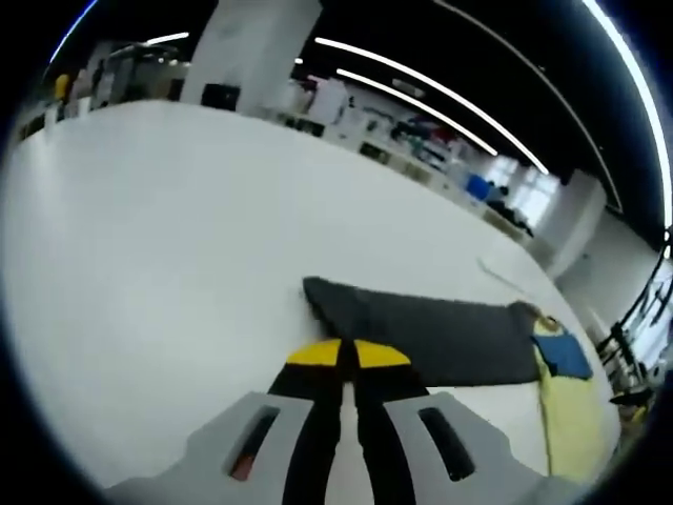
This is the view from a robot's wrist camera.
Which one is more in the foreground, the tabletop located at [157, 233] or the spot at [246, 150]? Answer in JSON. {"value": "tabletop located at [157, 233]"}
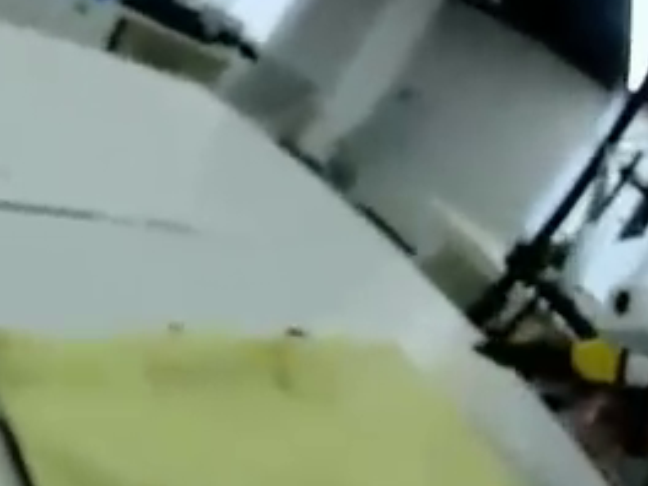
Which one is more in the foreground, the template located at [33, 200] or the yellow garment located at [246, 482]? Answer in JSON. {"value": "yellow garment"}
